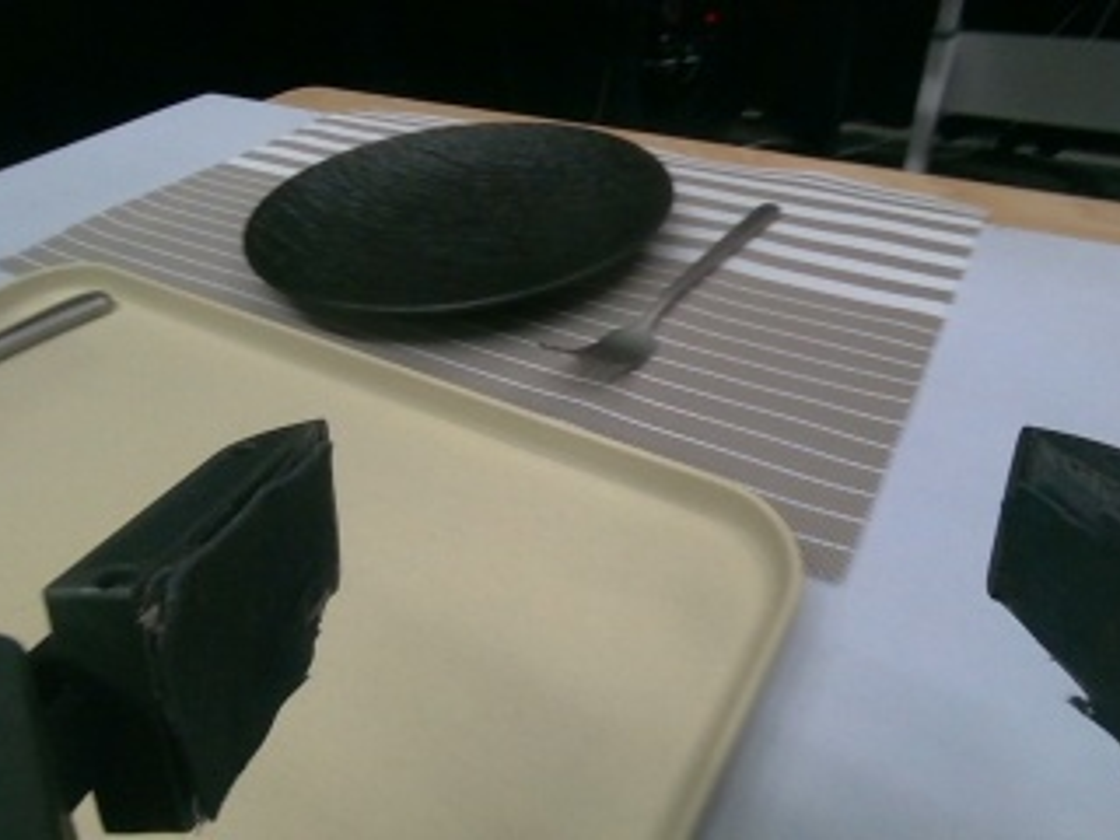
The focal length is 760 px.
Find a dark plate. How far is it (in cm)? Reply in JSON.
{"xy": [460, 218], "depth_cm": 39.1}
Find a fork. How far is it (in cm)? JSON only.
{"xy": [617, 355], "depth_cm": 30.1}
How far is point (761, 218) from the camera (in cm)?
38.0
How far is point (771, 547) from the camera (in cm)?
21.4
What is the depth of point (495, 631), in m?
0.206
